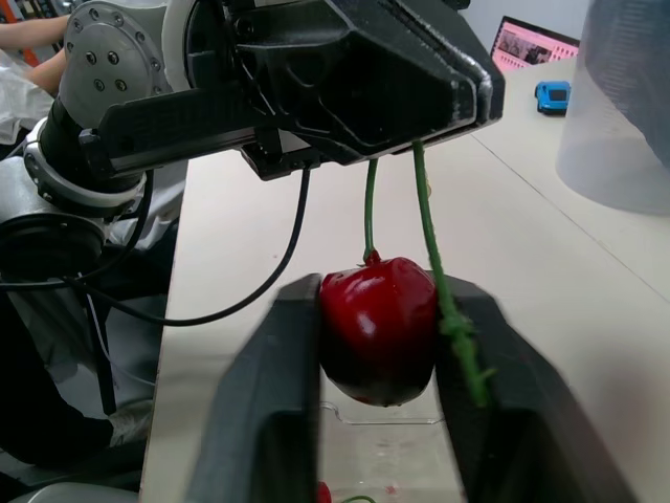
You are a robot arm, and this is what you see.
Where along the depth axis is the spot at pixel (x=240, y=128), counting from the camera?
110mm

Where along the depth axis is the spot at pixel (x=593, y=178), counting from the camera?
407mm

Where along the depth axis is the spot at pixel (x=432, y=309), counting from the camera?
79mm

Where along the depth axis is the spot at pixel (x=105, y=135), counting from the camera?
106mm

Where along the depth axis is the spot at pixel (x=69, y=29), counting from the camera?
187mm

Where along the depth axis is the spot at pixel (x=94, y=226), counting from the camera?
266mm

